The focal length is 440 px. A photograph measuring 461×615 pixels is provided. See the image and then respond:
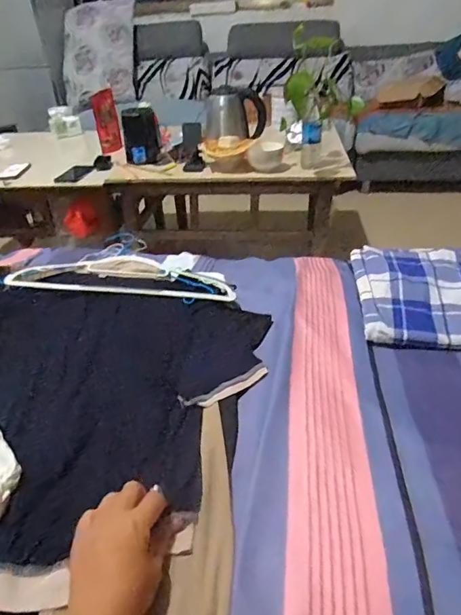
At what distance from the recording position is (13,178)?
1.536 meters

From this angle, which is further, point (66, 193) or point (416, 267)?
point (66, 193)

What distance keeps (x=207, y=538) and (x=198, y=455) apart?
4.11 inches

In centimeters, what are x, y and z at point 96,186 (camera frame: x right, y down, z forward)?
(-45.3, -40.9, 147.2)

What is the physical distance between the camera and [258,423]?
604mm

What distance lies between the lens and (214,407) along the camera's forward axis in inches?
23.83

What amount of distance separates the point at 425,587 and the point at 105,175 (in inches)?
57.04

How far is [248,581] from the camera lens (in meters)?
0.426

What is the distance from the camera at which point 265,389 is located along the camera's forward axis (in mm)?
658

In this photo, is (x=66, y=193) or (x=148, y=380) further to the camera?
(x=66, y=193)

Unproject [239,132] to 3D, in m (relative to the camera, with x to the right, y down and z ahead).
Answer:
(0.034, -0.642, 1.593)

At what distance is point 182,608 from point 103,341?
41.5 cm

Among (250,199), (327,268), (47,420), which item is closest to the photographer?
(47,420)

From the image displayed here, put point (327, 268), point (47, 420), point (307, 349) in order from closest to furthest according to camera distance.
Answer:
point (47, 420)
point (307, 349)
point (327, 268)

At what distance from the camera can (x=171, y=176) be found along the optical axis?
1469mm

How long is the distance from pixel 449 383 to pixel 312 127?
3.254ft

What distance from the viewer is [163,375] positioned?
66.2 cm

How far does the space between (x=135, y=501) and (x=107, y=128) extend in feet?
5.360

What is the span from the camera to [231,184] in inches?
59.72

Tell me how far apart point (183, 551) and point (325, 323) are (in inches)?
18.45

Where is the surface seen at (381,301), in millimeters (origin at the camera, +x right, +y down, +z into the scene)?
(267, -11, 769)

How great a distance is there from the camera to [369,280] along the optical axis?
831 mm

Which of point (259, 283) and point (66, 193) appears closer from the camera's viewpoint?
point (259, 283)
